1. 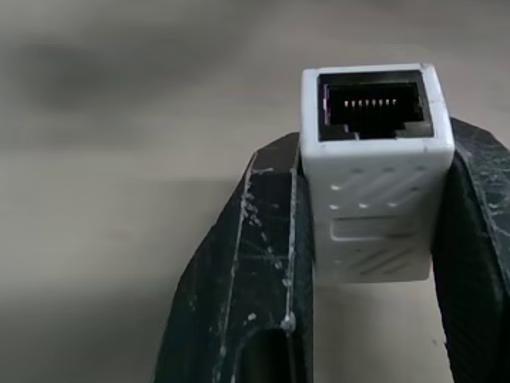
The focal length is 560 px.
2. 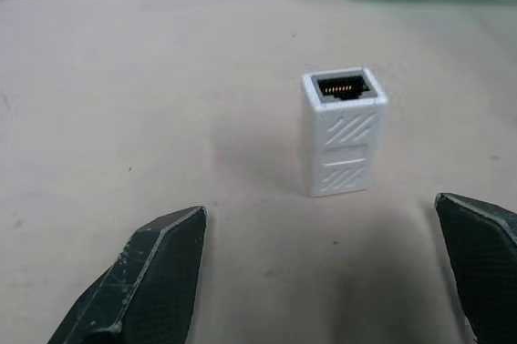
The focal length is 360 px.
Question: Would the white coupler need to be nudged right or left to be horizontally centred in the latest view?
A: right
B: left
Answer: B

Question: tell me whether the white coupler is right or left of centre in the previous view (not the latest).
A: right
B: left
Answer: A

